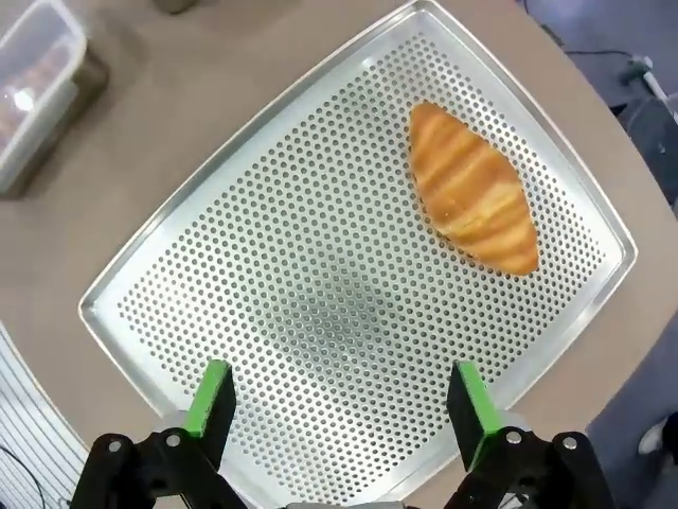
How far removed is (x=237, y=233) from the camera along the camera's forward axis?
0.285 metres

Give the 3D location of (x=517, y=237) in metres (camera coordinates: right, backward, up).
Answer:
(0.123, -0.246, 0.018)

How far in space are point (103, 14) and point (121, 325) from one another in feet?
1.018

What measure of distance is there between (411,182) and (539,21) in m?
1.476

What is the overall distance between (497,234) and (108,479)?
250 millimetres

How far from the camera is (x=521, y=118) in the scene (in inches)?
11.19

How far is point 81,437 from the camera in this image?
11.36 inches

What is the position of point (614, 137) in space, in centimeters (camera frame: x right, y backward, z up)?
(26.3, -28.8, 12.0)

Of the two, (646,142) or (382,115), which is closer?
(382,115)

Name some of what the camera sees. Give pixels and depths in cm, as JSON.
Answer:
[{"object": "perforated metal tray", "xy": [318, 275], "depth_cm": 28.6}, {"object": "bread", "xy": [473, 189], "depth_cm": 23.9}]

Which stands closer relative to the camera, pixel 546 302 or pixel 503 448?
pixel 503 448

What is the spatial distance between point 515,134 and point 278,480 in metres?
0.354

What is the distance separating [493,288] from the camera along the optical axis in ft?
0.953

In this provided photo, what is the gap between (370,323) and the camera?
0.942 ft

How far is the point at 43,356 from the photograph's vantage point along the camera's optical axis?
0.941ft

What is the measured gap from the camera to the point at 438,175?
0.251 meters

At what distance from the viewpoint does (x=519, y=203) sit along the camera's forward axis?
24.3 cm

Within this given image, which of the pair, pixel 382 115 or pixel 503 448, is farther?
pixel 382 115
